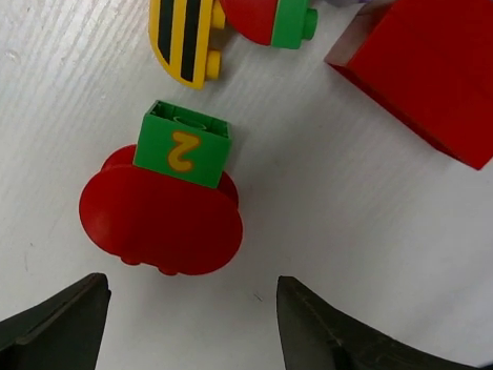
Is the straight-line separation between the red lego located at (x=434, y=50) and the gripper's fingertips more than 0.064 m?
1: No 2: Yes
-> 2
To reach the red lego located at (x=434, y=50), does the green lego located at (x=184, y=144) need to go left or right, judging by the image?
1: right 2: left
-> 1
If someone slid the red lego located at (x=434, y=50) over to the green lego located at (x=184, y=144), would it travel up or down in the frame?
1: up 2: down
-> 2
